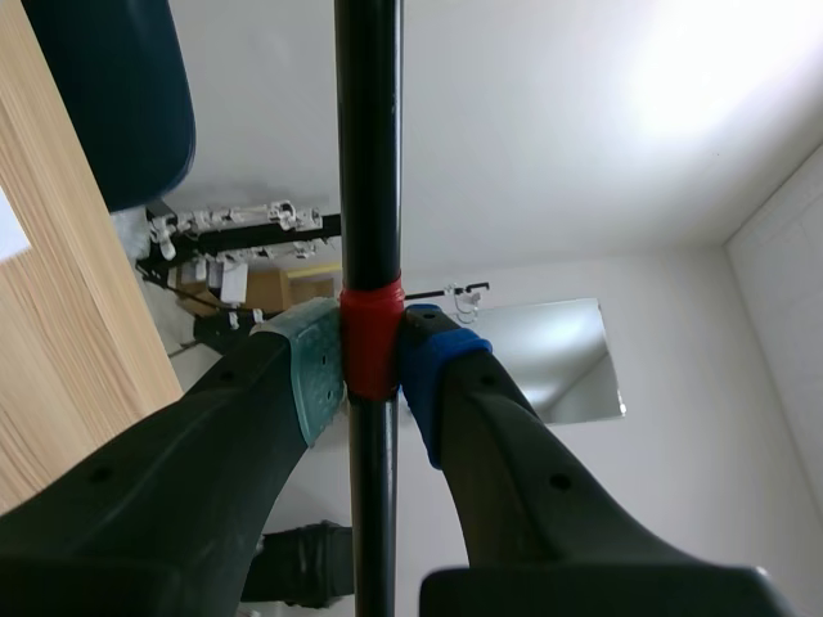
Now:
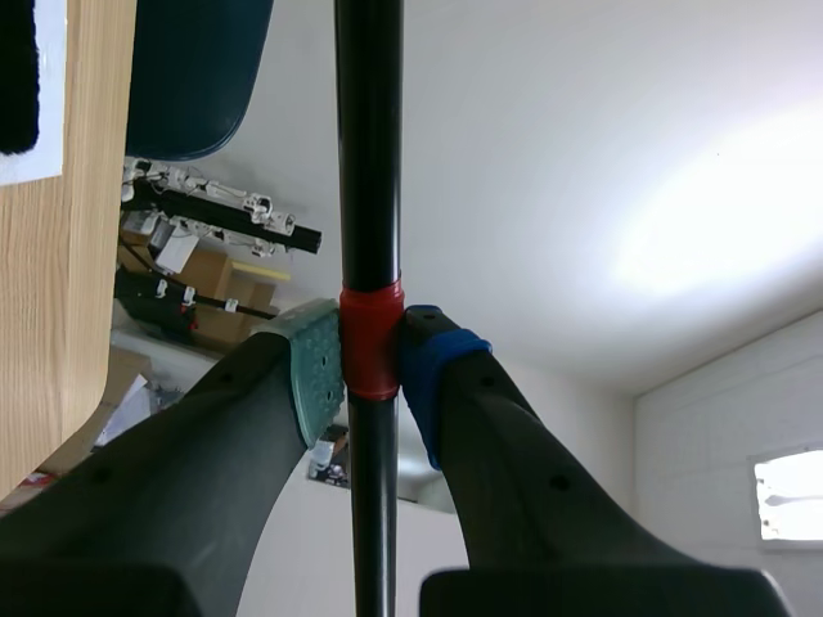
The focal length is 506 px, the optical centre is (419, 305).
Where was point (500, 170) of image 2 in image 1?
[485, 77]
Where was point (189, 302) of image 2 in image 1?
[261, 323]
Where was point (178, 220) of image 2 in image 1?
[223, 256]
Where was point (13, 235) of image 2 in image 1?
[43, 314]
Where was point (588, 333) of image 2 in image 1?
[645, 201]
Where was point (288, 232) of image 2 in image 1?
[318, 224]
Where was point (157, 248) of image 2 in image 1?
[217, 288]
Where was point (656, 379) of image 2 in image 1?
[737, 218]
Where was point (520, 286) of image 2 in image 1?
[555, 182]
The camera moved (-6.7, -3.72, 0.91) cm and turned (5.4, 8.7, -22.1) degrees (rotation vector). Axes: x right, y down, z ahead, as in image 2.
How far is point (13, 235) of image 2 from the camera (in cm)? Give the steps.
Same point in image 1: (43, 314)
Lens distortion: small
With the camera's turn undone = (43, 314) rotated by (-5.4, -8.7, 22.1) degrees = (-68, 188)
Disparity in x = -68 - 13 = -81 px
Pixels from centre = -68 - 419 = -487 px
Depth = (focal length * move right - pixels from centre * move ahead) / disparity = (506 * (-6.7) - (-487) * 0.91) / (-81) = (-3390.2 - (-443.17)) / (-81) = -2947.03 / (-81) = 36.4 cm
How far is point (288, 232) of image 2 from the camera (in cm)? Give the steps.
Same point in image 1: (318, 224)
Lens distortion: small
With the camera's turn undone = (318, 224) rotated by (-5.4, -8.7, 22.1) degrees = (269, 222)
Disparity in x = 269 - 288 = -19 px
Pixels from centre = 269 - 419 = -150 px
Depth = (focal length * move right - pixels from centre * move ahead) / disparity = (506 * (-6.7) - (-150) * 0.91) / (-19) = (-3390.2 - (-136.5)) / (-19) = -3253.7 / (-19) = 171.2 cm
